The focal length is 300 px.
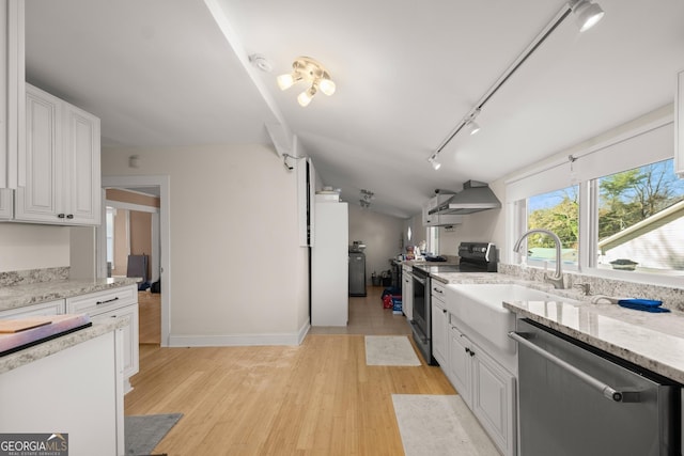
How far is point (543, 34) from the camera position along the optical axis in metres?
1.28

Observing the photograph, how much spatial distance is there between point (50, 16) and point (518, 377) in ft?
10.1

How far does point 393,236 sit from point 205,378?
694 centimetres

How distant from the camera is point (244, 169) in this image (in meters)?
3.62

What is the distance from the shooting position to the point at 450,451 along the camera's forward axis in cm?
172

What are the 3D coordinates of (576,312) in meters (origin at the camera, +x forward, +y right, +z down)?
(1.28, 0.99, 0.36)

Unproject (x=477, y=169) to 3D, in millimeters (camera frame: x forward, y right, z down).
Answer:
(3096, 1382, -601)

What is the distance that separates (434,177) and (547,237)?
5.55 feet

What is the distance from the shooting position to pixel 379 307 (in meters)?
5.69

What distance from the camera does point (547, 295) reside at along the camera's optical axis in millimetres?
1889

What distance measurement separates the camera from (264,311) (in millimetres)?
3570

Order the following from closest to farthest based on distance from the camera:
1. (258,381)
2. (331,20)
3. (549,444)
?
(549,444) → (331,20) → (258,381)

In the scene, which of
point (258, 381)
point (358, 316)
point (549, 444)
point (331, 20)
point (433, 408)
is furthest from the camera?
point (358, 316)

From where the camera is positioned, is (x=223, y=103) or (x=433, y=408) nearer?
(x=433, y=408)

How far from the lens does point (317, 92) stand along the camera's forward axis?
245 cm

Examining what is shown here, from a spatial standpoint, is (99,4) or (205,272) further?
(205,272)

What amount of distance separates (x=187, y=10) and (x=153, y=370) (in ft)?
9.79

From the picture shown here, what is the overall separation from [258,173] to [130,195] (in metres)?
4.28

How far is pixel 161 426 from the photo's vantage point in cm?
197

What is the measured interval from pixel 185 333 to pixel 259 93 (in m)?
2.81

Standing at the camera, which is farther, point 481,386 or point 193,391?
point 193,391

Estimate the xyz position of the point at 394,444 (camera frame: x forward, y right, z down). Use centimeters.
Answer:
(178, 31, 128)

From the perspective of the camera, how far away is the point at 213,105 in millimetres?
2691
